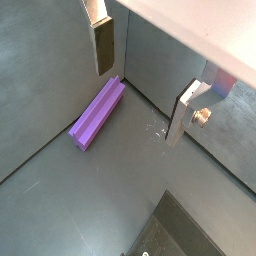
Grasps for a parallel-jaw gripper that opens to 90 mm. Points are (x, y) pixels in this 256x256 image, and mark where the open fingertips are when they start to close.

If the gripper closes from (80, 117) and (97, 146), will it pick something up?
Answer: Yes

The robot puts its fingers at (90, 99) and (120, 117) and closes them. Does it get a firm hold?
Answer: Yes

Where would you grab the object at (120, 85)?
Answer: [[84, 109], [115, 120]]

